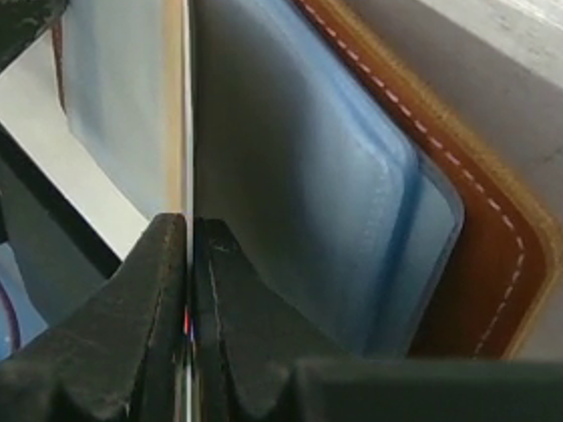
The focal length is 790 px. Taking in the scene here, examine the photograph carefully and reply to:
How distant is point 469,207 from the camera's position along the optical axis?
0.108 meters

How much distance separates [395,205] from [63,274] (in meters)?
0.300

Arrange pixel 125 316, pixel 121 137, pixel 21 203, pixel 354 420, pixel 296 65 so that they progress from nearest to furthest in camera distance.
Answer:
pixel 354 420
pixel 125 316
pixel 296 65
pixel 121 137
pixel 21 203

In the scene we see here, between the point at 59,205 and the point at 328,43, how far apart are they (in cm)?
25.6

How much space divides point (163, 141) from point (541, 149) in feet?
0.291

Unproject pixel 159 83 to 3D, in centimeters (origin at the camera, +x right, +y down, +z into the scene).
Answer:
(-2.6, -2.7, 16.4)

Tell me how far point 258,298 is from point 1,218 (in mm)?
356

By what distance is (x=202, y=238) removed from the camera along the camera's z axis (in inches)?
5.15

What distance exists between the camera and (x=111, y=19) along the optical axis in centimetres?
17.1

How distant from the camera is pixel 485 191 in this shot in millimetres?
106

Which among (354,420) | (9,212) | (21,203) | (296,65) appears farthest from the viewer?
(9,212)

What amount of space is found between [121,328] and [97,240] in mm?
246

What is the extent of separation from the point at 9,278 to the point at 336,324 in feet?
1.404

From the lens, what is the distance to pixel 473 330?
12.0cm

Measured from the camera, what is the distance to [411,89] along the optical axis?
0.109 m

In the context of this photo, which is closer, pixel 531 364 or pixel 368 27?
pixel 531 364

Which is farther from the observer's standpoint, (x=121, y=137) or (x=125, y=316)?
(x=121, y=137)

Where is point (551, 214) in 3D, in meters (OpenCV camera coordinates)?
(0.037, 0.000, 0.113)

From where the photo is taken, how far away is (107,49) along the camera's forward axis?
0.180 m

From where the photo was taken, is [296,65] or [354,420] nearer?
[354,420]

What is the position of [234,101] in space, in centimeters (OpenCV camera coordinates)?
(-0.8, -1.9, 13.7)

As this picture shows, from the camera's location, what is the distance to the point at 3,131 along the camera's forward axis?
379 millimetres

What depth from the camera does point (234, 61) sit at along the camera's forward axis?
131mm
